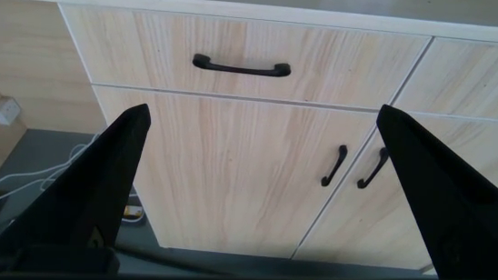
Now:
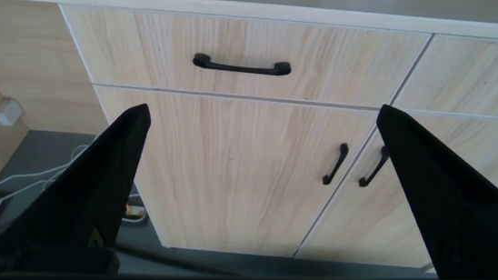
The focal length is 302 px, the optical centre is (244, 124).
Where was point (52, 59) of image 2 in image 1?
[50, 58]
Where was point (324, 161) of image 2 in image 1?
[323, 162]
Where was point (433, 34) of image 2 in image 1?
[433, 36]
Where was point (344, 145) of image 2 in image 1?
[343, 147]
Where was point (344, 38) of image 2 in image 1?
[344, 40]
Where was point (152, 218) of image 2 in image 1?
[150, 218]
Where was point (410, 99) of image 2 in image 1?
[409, 101]
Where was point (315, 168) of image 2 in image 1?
[314, 170]
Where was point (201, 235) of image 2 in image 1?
[199, 235]
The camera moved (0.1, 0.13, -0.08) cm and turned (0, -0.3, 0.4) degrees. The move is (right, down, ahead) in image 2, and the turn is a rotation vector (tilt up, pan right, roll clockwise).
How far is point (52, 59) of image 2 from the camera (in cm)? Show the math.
Match in image 1: (50, 58)
Lens distortion: small
With the camera's turn undone = (50, 58) rotated by (0, 0.3, -0.4) degrees = (52, 60)
Disparity in y = 60 - 59 = 1 px, too small to triangulate
Depth ≈ 98.8 cm
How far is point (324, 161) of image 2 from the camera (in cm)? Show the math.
Match in image 1: (323, 162)
Lens distortion: small
With the camera's turn undone = (323, 162) rotated by (0, 0.3, -0.4) degrees = (325, 161)
Disparity in x = 325 - 324 = 1 px, too small to triangulate
Depth ≈ 53.1 cm
